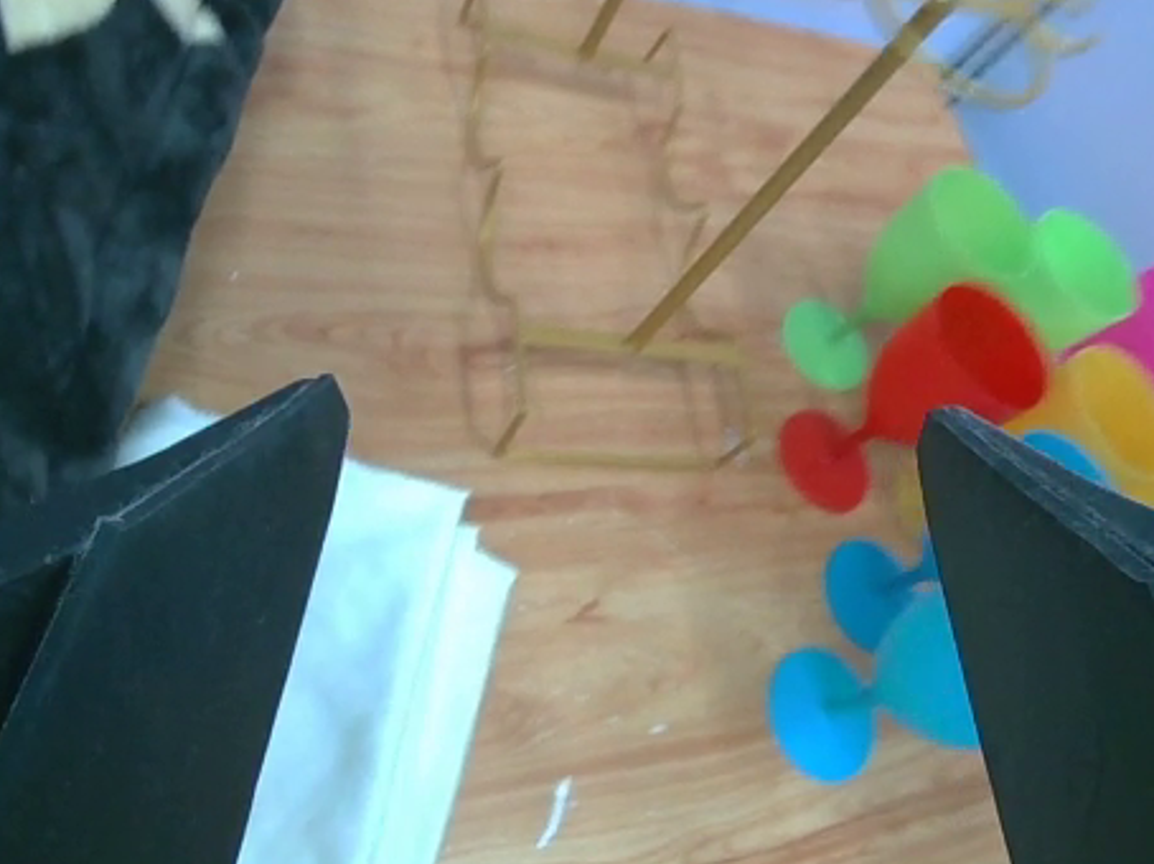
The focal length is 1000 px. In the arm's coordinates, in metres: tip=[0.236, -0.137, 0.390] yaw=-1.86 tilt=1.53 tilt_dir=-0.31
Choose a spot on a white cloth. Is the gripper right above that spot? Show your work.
White cloth: pixel (405, 606)
Going straight down, the gripper lands at: (232, 810)
Offset right in the picture ≈ 0.054 m
Offset up in the picture ≈ 0.092 m
Picture right, in the arm's axes = (cos(yaw), sin(yaw)) = (cos(-1.86), sin(-1.86)) = (-0.285, -0.958)
Picture up, in the arm's axes = (-sin(yaw), cos(yaw)) = (0.958, -0.285)
Move = offset right × picture right + offset up × picture up = 0.054 × (-0.285, -0.958) + 0.092 × (0.958, -0.285) = (0.073, -0.078) m
New position = tip + move = (0.236, -0.137) + (0.073, -0.078) = (0.309, -0.215) m
Distance to move = √(0.073² + (-0.078)²) = 0.107 m
Lined up (within 0.02 m)? 0.107 ≥ 0.02, so no
